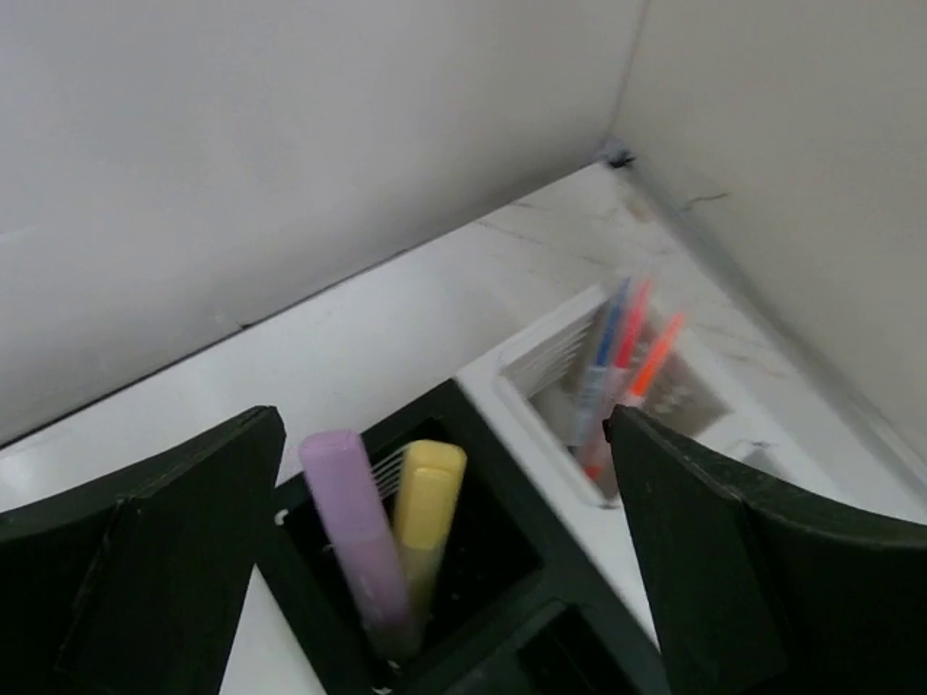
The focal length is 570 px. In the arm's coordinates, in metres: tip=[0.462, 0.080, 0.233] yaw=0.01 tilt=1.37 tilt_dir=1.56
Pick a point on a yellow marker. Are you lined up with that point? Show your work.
Yellow marker: pixel (432, 464)
Going straight down, the gripper lands at: (433, 496)
Gap right in the picture: about -0.001 m
Gap up in the picture: about 0.011 m
Picture right, in the arm's axes = (cos(yaw), sin(yaw)) = (cos(0.01), sin(0.01)) = (1.000, 0.010)
Picture up, in the arm's axes = (-sin(yaw), cos(yaw)) = (-0.010, 1.000)
Move = gap right * picture right + gap up * picture up = -0.001 * (1.000, 0.010) + 0.011 * (-0.010, 1.000) = (-0.001, 0.011) m
New position = tip + move = (0.462, 0.080) + (-0.001, 0.011) = (0.461, 0.091) m
Length of the move = sqrt((-0.001)^2 + 0.011^2) = 0.011 m
Lined up (within 0.02 m)? 0.011 < 0.02, so yes
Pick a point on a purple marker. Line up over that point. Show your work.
Purple marker: pixel (336, 466)
Going straight down, the gripper lands at: (433, 496)
Gap right in the picture: about -0.036 m
Gap up in the picture: about 0.004 m
Picture right, in the arm's axes = (cos(yaw), sin(yaw)) = (cos(0.01), sin(0.01)) = (1.000, 0.010)
Picture up, in the arm's axes = (-sin(yaw), cos(yaw)) = (-0.010, 1.000)
Move = gap right * picture right + gap up * picture up = -0.036 * (1.000, 0.010) + 0.004 * (-0.010, 1.000) = (-0.036, 0.004) m
New position = tip + move = (0.462, 0.080) + (-0.036, 0.004) = (0.426, 0.084) m
Length of the move = sqrt((-0.036)^2 + 0.004^2) = 0.036 m
Already lined up (within 0.02 m)? 0.036 >= 0.02, so no
